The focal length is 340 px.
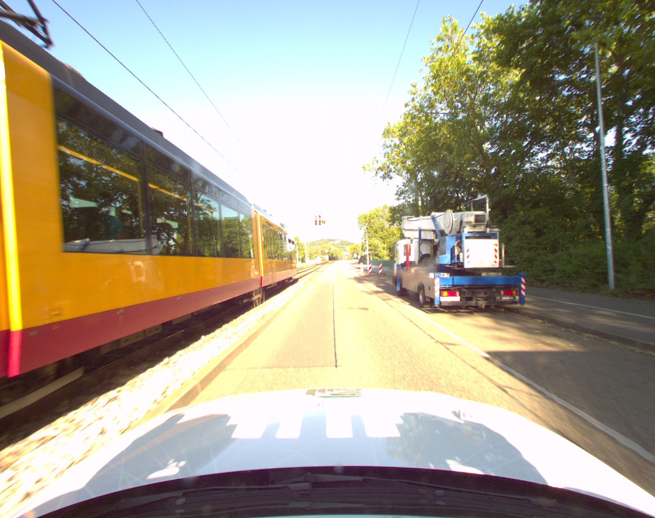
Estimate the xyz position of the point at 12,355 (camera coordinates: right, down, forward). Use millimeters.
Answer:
(-2607, 783, 2845)

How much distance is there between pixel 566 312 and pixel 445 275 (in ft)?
10.2

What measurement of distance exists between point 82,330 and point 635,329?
8937 millimetres

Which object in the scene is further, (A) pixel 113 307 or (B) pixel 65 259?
(A) pixel 113 307

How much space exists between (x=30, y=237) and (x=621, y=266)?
16.9 metres

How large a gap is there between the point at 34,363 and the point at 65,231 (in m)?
1.24

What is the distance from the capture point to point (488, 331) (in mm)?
7176

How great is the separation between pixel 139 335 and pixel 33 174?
268cm

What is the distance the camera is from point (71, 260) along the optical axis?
348 centimetres

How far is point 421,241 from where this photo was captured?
560 inches

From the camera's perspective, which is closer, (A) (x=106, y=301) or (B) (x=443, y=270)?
(A) (x=106, y=301)

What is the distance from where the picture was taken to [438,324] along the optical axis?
7.98 meters

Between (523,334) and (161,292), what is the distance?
6.73m

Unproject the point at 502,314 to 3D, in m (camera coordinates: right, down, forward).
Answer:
(4.86, 1.51, 9.43)

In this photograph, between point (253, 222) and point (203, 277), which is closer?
point (203, 277)

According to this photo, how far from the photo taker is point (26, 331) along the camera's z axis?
9.69ft

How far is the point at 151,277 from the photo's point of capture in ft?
16.3

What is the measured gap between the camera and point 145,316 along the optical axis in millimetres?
4782

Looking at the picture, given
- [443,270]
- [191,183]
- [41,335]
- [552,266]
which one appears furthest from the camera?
[552,266]

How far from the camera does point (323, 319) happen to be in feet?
28.7

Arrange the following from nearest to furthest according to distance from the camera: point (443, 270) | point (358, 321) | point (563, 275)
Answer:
point (358, 321)
point (443, 270)
point (563, 275)

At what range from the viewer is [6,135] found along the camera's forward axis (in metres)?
2.89

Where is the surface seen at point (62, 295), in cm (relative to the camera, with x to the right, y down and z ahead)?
(-257, 35, 333)
